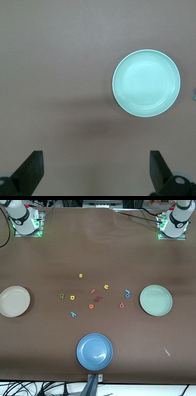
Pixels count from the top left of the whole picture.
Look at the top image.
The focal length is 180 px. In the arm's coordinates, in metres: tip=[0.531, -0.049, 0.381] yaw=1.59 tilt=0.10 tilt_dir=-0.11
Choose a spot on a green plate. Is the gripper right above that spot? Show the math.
Green plate: at (145, 83)
Going straight down, the gripper lands at: (106, 83)
Gap right in the image ~ 0.118 m
Gap up in the image ~ 0.000 m
Image right, in the arm's axes = (cos(yaw), sin(yaw)) = (cos(1.59), sin(1.59)) = (-0.019, 1.000)
Image up, in the arm's axes = (-sin(yaw), cos(yaw)) = (-1.000, -0.019)
Move = gap right * image right + gap up * image up = 0.118 * (-0.019, 1.000) + 0.000 * (-1.000, -0.019) = (-0.002, 0.118) m
New position = tip + move = (0.531, -0.049) + (-0.002, 0.118) = (0.529, 0.069) m
Distance to move = sqrt((-0.002)**2 + 0.118**2) = 0.118 m
Lined up (within 0.02 m)? 0.118 >= 0.02, so no
